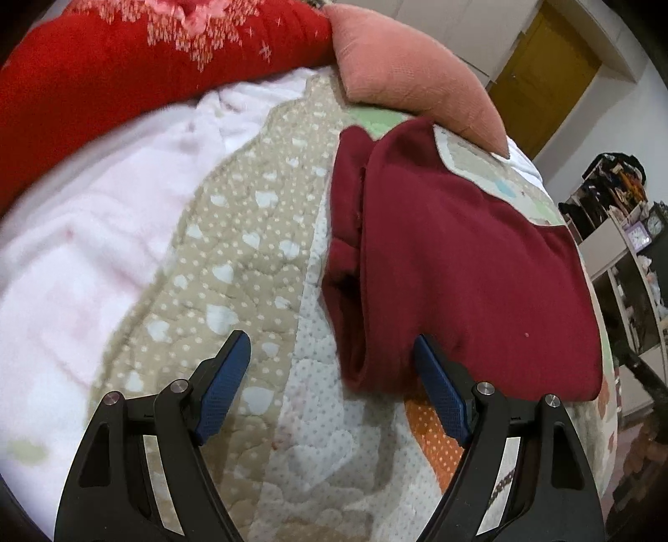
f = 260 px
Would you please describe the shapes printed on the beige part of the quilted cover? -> It is printed with pale hearts and small dots.
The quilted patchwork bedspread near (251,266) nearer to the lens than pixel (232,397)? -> no
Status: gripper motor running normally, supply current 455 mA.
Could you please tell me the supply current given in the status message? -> 455 mA
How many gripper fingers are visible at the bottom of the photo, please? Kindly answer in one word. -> Two
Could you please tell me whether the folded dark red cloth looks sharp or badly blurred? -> The folded dark red cloth looks reasonably sharp.
